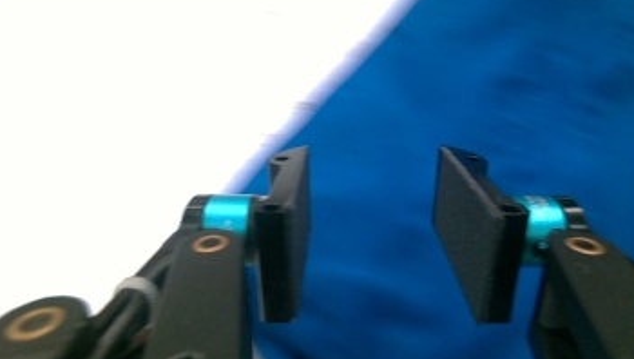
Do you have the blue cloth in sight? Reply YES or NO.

YES

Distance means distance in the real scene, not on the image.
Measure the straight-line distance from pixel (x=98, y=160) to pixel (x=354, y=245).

approx. 14.8 centimetres

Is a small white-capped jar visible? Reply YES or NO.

NO

